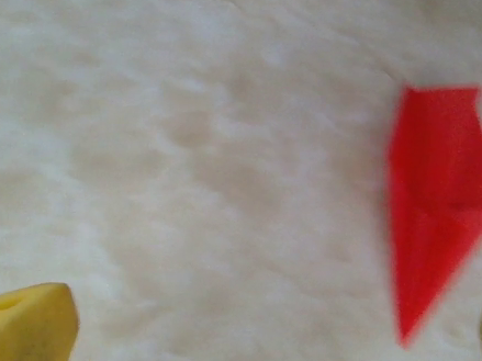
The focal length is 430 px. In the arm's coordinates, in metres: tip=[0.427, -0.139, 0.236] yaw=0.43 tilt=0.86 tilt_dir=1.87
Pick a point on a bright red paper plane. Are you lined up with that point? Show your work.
Bright red paper plane: pixel (447, 198)
Spot straight below the gripper: (230, 324)
Error right in the picture ≈ 0.162 m
Error up in the picture ≈ 0.092 m
Picture right, in the arm's axes = (cos(yaw), sin(yaw)) = (cos(0.43), sin(0.43)) = (0.909, 0.417)
Picture up, in the arm's axes = (-sin(yaw), cos(yaw)) = (-0.417, 0.909)
Move = error right × picture right + error up × picture up = 0.162 × (0.909, 0.417) + 0.092 × (-0.417, 0.909) = (0.109, 0.151) m
New position = tip + move = (0.427, -0.139) + (0.109, 0.151) = (0.536, 0.012) m
Distance to move = √(0.109² + 0.151²) = 0.186 m
Lined up (within 0.02 m)? 0.186 ≥ 0.02, so no
